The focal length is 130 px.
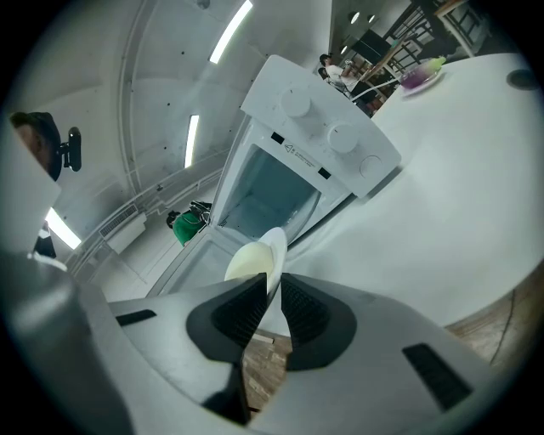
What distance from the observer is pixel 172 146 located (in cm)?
246.6

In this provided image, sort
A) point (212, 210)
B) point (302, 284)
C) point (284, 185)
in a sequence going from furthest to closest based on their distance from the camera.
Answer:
point (284, 185) > point (212, 210) > point (302, 284)

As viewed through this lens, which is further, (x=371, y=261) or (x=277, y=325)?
(x=277, y=325)

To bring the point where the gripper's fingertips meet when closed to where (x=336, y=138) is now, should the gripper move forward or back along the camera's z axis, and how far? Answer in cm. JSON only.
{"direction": "forward", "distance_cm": 3.1}

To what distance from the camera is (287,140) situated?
198 mm

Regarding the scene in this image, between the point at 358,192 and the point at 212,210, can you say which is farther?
the point at 212,210

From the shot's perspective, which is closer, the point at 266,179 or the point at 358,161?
the point at 358,161

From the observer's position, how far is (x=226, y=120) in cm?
357.5

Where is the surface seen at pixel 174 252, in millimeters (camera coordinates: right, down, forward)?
(-2163, 925, 2375)

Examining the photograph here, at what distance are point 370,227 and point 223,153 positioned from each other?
17.343 ft

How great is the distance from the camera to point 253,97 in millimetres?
142

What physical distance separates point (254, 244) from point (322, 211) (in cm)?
16.9

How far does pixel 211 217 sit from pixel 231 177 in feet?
0.556

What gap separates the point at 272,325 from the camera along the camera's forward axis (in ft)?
0.660

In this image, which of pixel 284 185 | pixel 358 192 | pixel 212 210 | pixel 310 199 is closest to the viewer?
pixel 358 192

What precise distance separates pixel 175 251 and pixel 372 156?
336.5cm

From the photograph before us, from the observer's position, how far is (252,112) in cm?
15.8

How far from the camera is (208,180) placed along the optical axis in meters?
3.958

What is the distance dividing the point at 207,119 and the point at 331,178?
13.568 feet

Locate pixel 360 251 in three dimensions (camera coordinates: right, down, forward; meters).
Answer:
(0.128, 0.059, 0.159)

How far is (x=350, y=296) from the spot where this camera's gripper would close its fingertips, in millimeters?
70

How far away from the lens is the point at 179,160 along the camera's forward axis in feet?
9.714

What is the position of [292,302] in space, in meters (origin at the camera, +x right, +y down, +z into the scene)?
(0.016, 0.072, 0.088)

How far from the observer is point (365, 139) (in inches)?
5.36

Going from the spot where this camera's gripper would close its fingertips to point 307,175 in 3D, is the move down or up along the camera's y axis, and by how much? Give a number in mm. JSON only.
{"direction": "up", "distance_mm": 118}

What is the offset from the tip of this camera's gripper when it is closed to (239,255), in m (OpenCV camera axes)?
(-0.034, 0.002, 0.045)
